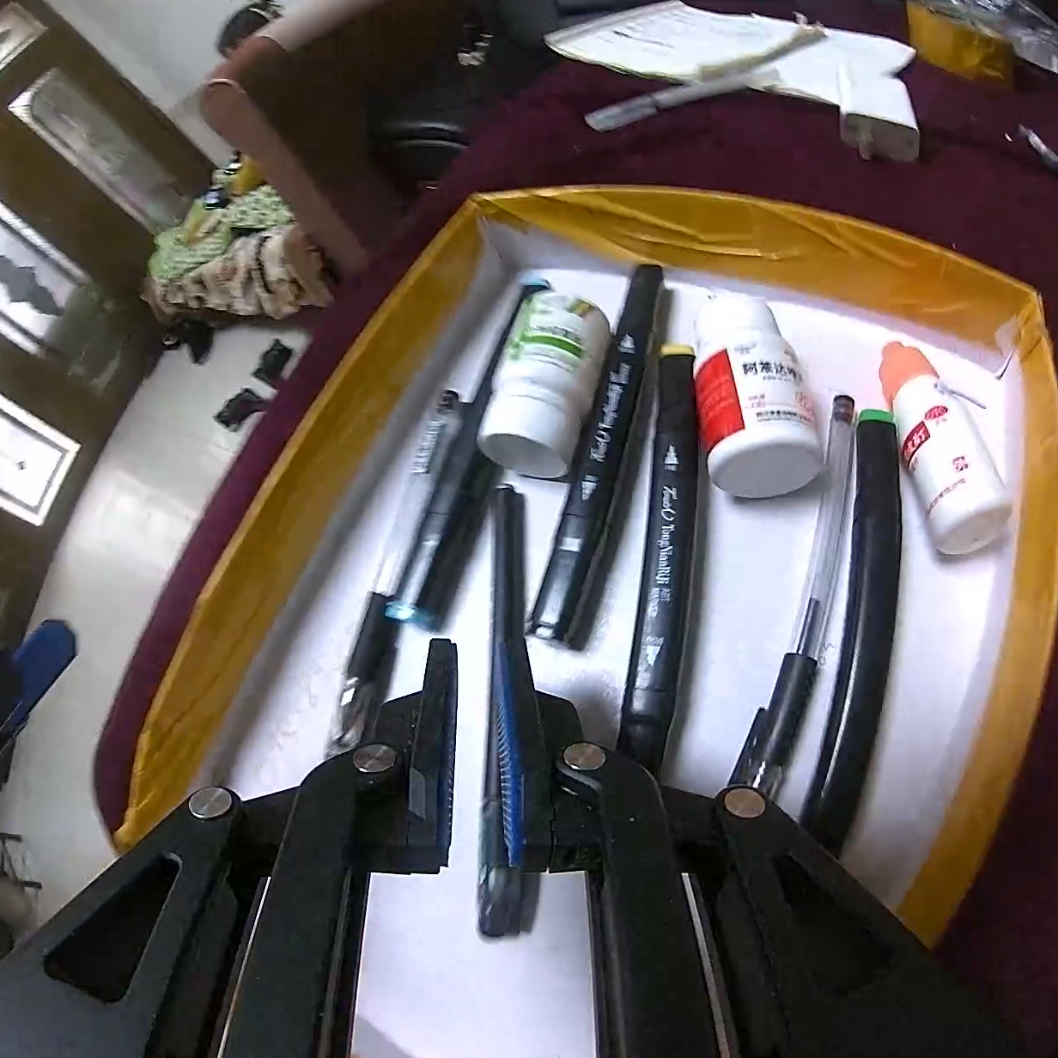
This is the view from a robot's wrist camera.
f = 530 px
Prompt: If this photo were flipped top to bottom, which half would the part of the yellow-rimmed tray at (721, 225) appear in, right or left? Answer in JSON.
Response: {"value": "right"}

Prompt: Picture a shutter sliding down over the image from the top. Which gets covered first: the black pen at (506, 561) or the green-label bottle at (544, 386)? Answer in JSON.
Response: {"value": "the green-label bottle"}

Prompt: Plotting raw top-origin pixel (x, y) centers on a standard y-up chart, which point sits nearer the chart's bottom, the black pen at (506, 561) or the green-label bottle at (544, 386)? Answer in JSON.
Response: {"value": "the green-label bottle"}

